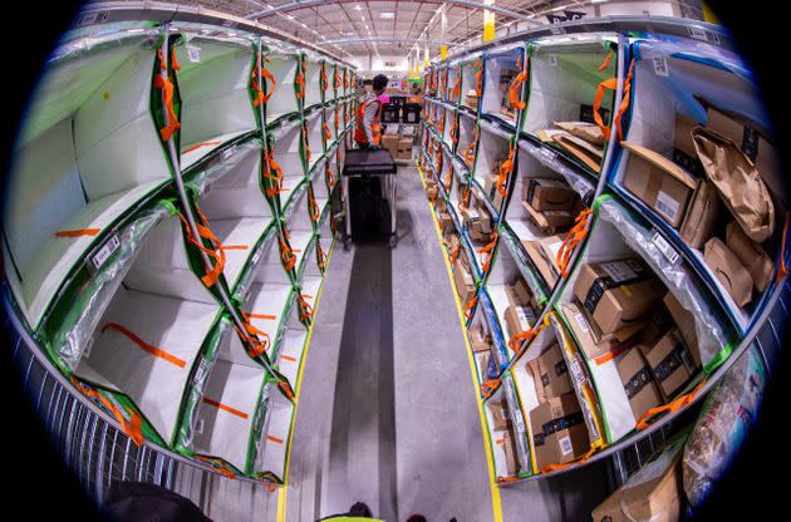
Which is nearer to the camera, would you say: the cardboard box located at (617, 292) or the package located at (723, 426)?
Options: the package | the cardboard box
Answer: the package
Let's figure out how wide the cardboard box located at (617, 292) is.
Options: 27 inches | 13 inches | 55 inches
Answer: 13 inches
